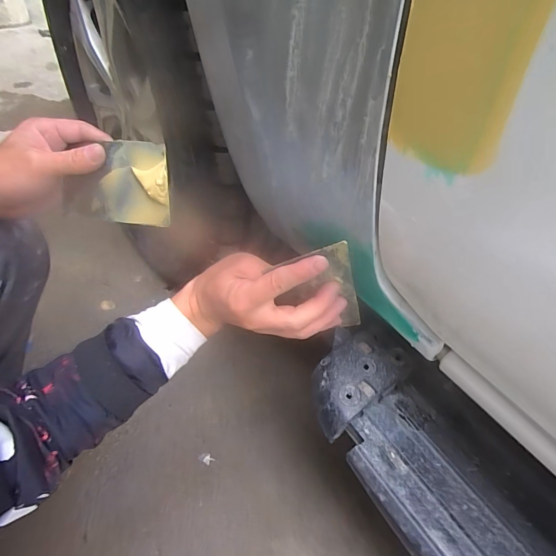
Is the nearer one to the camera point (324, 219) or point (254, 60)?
point (254, 60)

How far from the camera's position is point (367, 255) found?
0.29 m

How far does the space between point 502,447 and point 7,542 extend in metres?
0.65

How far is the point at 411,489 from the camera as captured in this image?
0.31 metres

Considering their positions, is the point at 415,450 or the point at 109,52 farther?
the point at 109,52

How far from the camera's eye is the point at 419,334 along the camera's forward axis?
0.980ft

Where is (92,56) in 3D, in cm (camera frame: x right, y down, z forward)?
(-34.6, -41.4, 67.8)

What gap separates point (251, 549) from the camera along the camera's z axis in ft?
1.71

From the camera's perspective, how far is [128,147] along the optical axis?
0.32 meters

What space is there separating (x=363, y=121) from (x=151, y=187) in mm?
188

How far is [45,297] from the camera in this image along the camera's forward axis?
82.5 centimetres

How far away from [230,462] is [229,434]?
4.6cm

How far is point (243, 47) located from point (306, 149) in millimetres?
78

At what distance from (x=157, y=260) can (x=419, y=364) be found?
68.0 cm

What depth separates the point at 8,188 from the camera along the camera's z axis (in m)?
0.31

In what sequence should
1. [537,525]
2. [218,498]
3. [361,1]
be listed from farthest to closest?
[218,498] → [537,525] → [361,1]

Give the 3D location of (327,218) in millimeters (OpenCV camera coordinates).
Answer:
(41, -49, 300)

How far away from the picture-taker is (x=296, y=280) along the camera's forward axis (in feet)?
0.93

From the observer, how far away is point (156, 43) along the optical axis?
0.42 m

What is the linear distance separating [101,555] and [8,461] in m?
0.34

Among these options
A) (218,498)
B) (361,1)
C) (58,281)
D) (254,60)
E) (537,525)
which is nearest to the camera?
(361,1)

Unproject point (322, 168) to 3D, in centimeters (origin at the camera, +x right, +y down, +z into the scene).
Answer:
(3.3, -8.1, 26.8)

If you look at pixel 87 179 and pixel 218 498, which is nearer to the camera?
pixel 87 179
